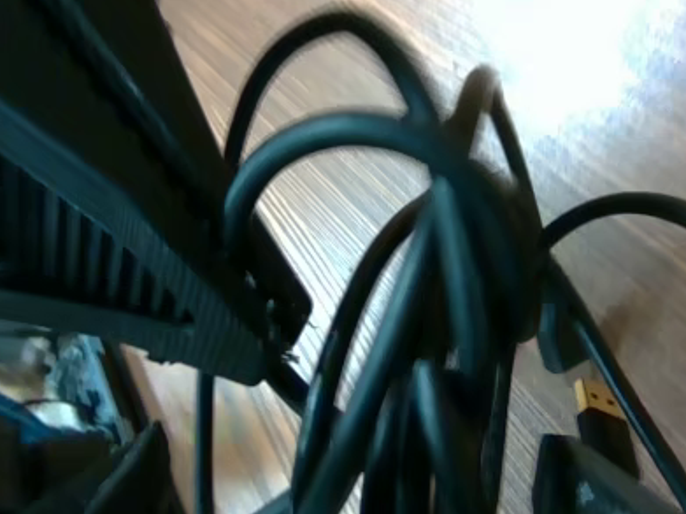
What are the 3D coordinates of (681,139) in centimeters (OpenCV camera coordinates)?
(12.7, -4.4, 20.8)

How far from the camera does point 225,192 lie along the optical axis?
10.2 centimetres

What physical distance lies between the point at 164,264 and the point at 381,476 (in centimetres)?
4.9

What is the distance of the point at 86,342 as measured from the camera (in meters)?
0.514

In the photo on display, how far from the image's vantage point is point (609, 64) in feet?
0.755

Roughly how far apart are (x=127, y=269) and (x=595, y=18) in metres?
0.223

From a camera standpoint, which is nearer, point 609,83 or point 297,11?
point 609,83

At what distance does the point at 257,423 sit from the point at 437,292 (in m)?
0.308

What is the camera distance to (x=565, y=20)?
245 mm

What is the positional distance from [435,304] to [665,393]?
0.161 meters

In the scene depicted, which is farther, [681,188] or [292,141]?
[681,188]

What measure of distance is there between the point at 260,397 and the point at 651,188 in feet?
0.856

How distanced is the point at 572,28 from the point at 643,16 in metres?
0.029

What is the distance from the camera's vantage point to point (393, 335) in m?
0.088

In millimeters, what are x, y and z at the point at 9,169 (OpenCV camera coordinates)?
(-58, -15, 99)

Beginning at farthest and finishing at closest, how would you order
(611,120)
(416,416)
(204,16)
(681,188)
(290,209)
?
1. (204,16)
2. (290,209)
3. (611,120)
4. (681,188)
5. (416,416)

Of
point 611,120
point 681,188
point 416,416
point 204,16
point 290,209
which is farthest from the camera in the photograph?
point 204,16

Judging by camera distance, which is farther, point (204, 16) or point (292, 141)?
point (204, 16)

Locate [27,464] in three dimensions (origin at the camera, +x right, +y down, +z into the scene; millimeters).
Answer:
(-222, 146, 405)

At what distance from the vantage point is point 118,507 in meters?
0.076

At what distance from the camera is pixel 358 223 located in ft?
1.061

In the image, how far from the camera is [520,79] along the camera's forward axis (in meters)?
0.259

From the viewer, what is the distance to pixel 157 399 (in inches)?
18.33
